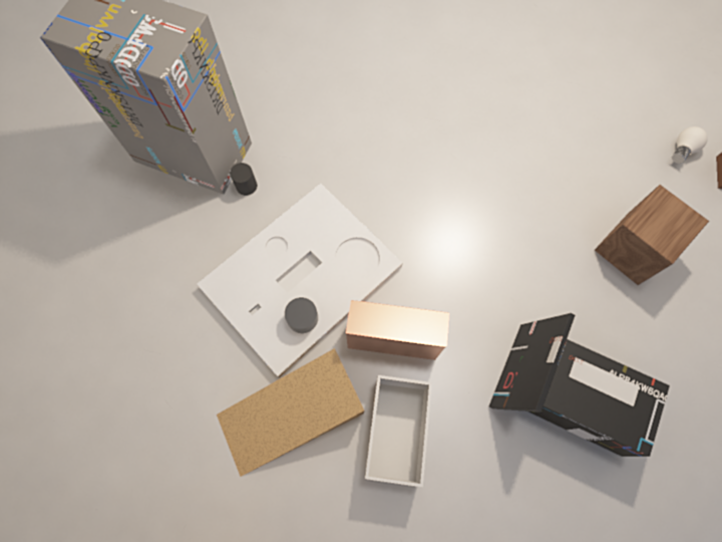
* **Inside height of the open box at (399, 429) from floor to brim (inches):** 1.5
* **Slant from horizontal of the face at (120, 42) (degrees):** 0
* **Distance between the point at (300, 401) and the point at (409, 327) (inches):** 4.7
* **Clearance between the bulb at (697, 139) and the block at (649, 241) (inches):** 3.2
